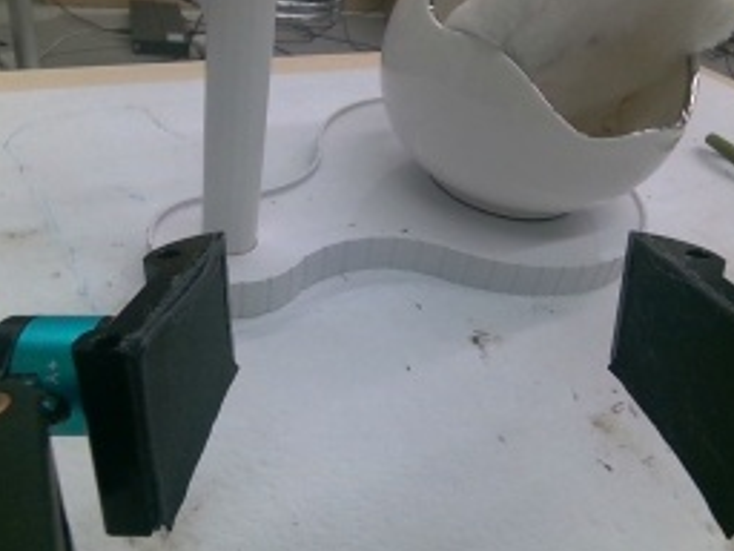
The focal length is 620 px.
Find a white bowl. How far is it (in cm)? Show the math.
Position in the image: (503, 150)
Edge pixels: (395, 6), (647, 177)
Span in the image = √((647 - 395)² + (177 - 6)²) = 305 px
Real span ≈ 12.5 cm
Distance from the camera = focal length × real span / span in the image = 620 × 12.5 / 305 = 25.4 cm
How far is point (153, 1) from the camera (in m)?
2.21
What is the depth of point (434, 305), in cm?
24.5
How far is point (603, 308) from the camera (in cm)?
26.5
